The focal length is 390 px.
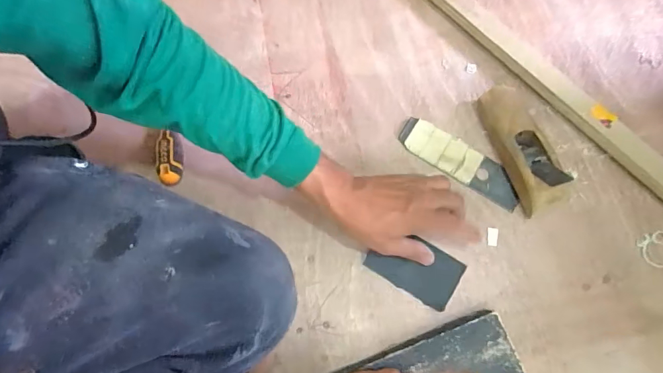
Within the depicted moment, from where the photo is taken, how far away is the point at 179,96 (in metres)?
0.346

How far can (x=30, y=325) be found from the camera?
34.1 centimetres

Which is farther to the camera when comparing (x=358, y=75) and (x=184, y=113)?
(x=358, y=75)

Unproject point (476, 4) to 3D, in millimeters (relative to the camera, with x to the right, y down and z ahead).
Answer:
(208, -261, 557)

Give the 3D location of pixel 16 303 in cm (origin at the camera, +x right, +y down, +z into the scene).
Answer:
(-27.9, 10.4, 34.5)

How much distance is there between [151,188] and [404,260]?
1.010 feet

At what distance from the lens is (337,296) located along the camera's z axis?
48.1 centimetres

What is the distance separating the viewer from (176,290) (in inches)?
13.77

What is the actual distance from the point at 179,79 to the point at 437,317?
1.270 ft

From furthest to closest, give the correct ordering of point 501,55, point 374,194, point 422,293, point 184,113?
1. point 501,55
2. point 422,293
3. point 374,194
4. point 184,113

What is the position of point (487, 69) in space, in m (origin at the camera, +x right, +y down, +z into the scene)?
(0.219, -0.164, 0.549)

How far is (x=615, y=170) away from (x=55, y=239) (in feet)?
2.117

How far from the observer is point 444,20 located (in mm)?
558

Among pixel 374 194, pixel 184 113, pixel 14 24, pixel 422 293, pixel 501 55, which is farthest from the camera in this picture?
pixel 501 55

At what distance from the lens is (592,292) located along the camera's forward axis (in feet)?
1.563

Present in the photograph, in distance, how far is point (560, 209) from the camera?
0.500 meters

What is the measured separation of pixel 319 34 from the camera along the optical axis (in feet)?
1.858

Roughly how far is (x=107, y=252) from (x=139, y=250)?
0.090 feet

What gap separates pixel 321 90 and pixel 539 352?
0.431 m

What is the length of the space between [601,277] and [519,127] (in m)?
0.209

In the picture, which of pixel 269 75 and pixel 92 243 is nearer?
pixel 92 243

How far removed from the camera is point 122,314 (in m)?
0.341

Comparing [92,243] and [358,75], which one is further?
[358,75]
